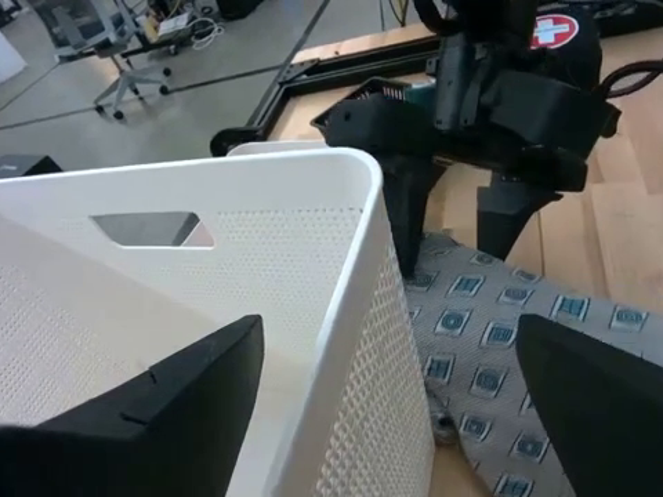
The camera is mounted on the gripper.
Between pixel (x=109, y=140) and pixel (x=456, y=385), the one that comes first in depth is pixel (x=456, y=385).
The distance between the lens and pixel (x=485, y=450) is 0.260 m.
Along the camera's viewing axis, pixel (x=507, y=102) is 0.245 m out.
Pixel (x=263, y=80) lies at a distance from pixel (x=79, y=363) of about 3.056 m.
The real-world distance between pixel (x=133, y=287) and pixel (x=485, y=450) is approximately 0.243 m.
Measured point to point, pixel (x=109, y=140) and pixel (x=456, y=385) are 3.530 m apart.
